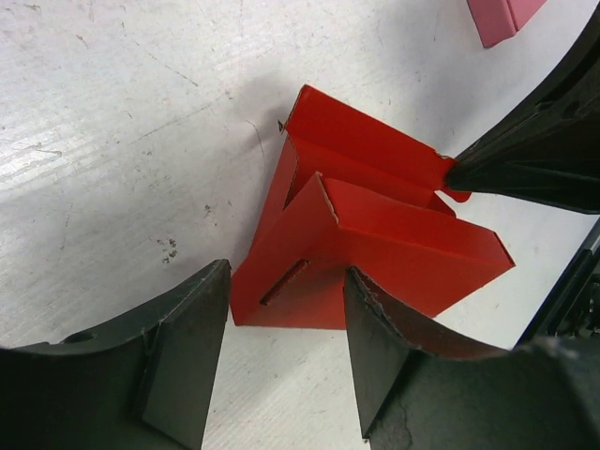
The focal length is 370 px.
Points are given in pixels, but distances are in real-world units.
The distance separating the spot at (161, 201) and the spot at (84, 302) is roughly 53 millimetres.
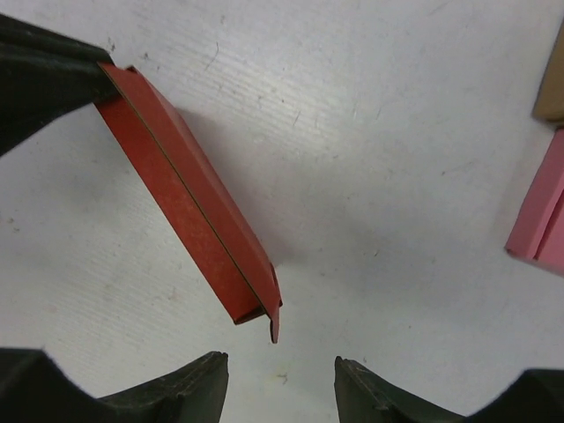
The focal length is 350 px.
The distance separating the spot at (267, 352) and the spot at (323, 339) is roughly 42 millimetres.
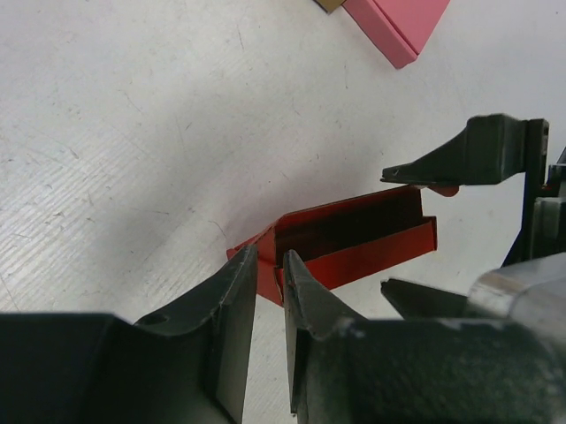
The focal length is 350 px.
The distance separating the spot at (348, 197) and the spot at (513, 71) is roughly 298 millimetres.
